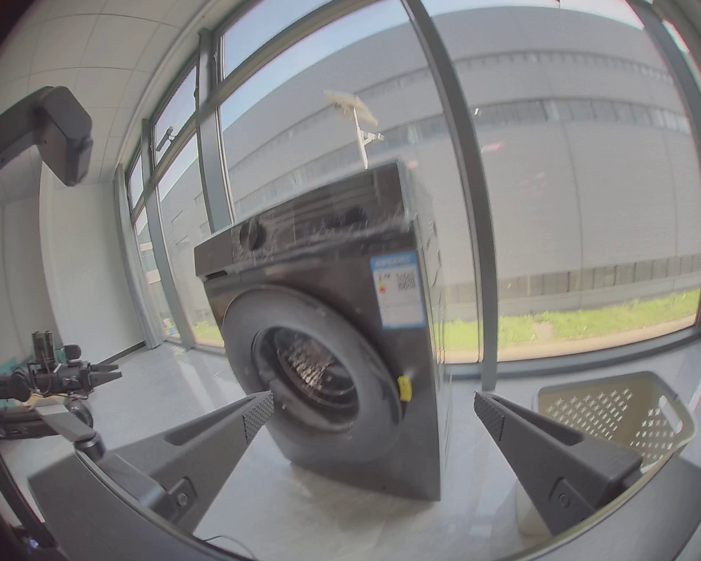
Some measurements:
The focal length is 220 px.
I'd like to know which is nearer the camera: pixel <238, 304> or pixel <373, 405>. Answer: Pixel <373, 405>.
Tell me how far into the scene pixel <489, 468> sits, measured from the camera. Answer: 44.8 cm.
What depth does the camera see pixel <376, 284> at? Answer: 31.0 cm.
